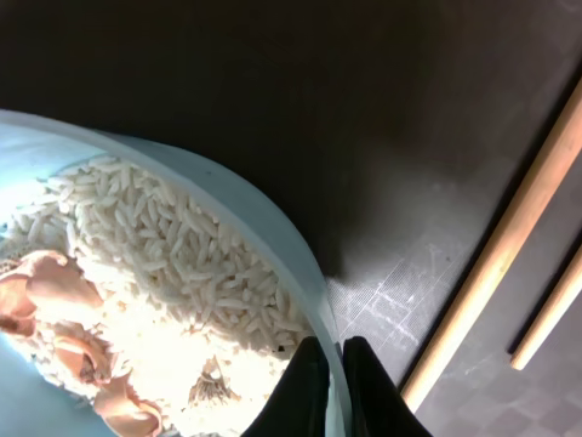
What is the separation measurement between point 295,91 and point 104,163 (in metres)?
0.046

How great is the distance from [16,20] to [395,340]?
0.124m

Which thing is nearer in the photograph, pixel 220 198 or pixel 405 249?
pixel 220 198

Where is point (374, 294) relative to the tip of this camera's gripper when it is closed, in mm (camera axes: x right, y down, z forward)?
(15, -12, 16)

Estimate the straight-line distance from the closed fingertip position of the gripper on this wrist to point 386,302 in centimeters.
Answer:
2.7

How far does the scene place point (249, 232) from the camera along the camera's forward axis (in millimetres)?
78

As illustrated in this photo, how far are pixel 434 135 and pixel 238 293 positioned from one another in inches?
2.38

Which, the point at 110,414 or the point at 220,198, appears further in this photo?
the point at 110,414

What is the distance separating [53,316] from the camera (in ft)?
0.352

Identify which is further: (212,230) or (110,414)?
(110,414)

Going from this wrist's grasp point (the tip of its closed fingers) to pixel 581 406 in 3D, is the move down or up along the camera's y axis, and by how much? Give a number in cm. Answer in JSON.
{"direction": "down", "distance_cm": 2.8}

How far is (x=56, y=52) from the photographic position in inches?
3.72

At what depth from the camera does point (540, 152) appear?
0.297 ft

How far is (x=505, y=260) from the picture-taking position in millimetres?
101

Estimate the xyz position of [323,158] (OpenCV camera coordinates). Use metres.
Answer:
(0.008, -0.015, 0.097)

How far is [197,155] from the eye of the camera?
9.8cm

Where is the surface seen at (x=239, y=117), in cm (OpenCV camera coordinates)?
(-1.2, -2.4, 9.5)

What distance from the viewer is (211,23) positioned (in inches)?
3.48

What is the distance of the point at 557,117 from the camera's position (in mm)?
87

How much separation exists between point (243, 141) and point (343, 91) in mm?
27

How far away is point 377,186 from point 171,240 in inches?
2.02

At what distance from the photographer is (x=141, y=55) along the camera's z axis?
9.3 cm

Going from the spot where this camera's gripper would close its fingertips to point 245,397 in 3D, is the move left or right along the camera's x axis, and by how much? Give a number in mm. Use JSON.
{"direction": "left", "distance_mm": 21}

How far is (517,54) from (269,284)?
0.077 metres

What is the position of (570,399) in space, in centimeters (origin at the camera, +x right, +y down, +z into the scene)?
(9.1, 5.9, 11.8)
